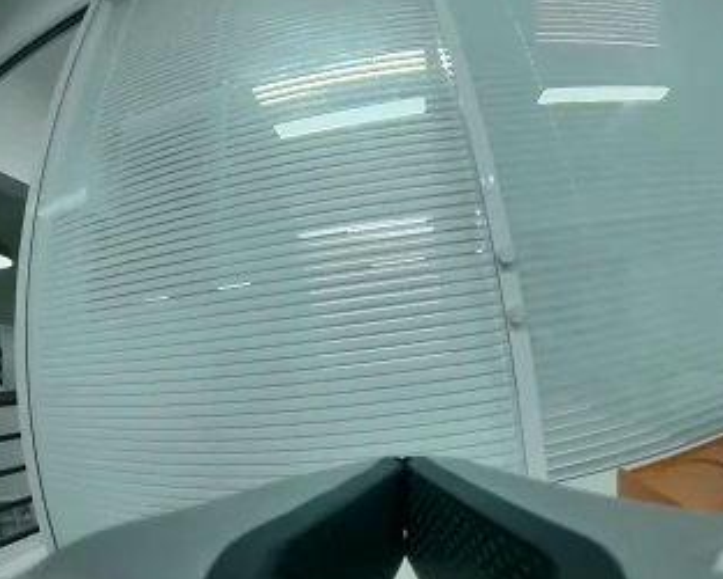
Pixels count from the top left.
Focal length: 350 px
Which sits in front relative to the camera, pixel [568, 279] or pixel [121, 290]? Pixel [568, 279]
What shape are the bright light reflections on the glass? They are long, thin bars.
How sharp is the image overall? Somewhat soft and grainy
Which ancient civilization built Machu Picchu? The Inca civilization built Machu Picchu.
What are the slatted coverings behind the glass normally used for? They are used to control light and give privacy.
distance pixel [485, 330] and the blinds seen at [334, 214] 12.7in
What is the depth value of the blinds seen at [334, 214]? 23.8in
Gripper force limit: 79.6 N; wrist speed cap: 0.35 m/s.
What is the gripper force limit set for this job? 79.6 N
